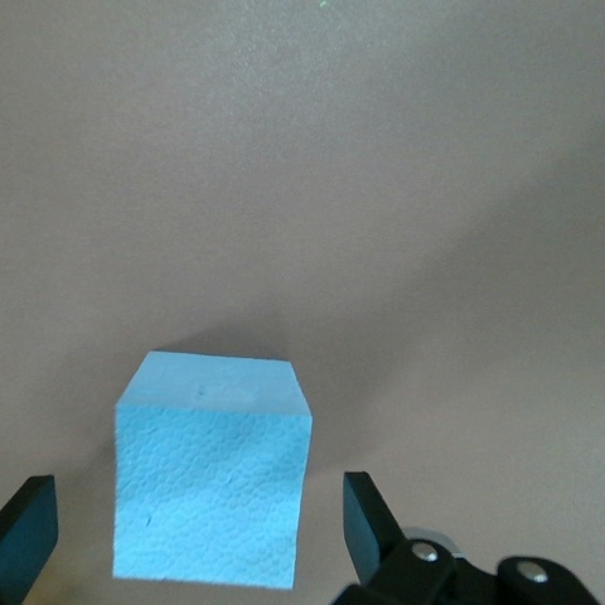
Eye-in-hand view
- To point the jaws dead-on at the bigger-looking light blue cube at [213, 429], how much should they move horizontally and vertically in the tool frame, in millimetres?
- Move 5 mm right and 24 mm up.
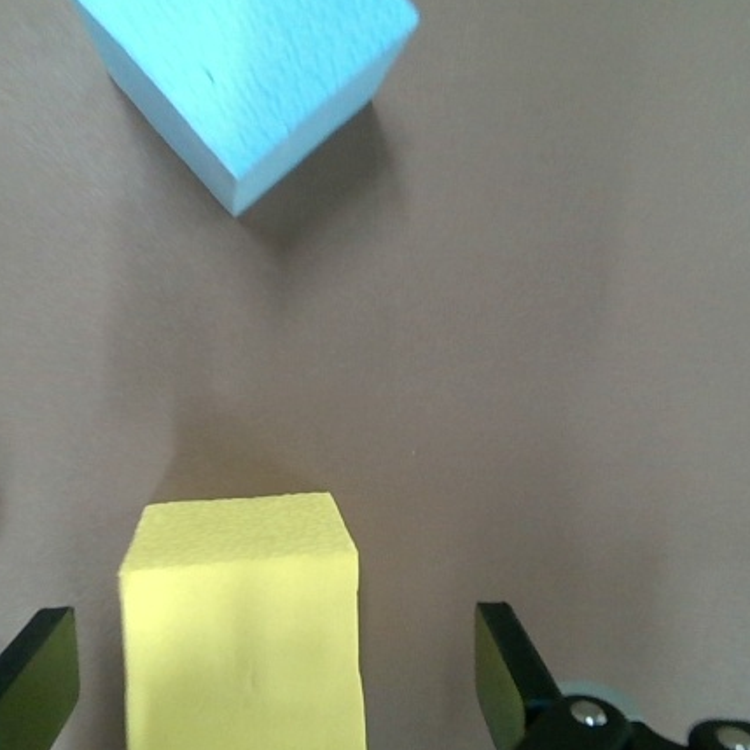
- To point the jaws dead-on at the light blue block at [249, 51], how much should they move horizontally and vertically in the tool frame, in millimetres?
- Move 5 mm left and 133 mm up.
